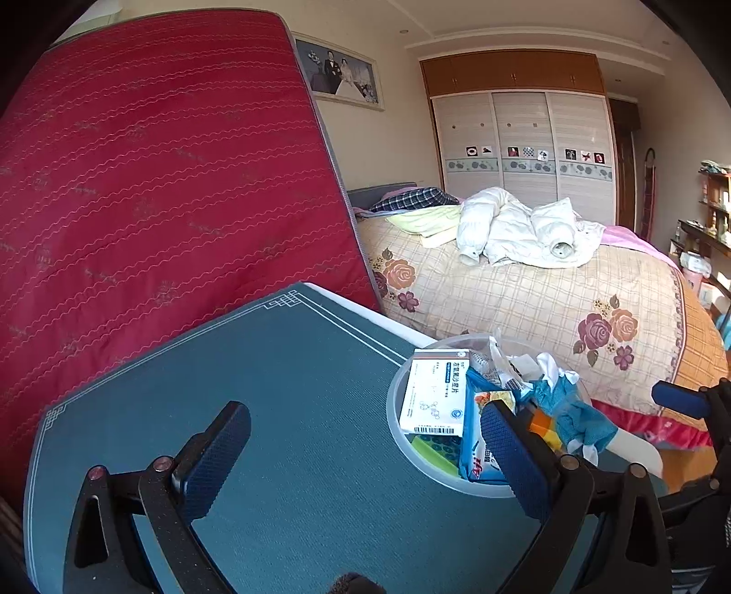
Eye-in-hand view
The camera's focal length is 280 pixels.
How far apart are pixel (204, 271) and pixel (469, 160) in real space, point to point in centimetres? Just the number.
348.2

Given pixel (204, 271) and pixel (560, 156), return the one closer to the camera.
pixel (204, 271)

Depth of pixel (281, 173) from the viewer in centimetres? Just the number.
74.2

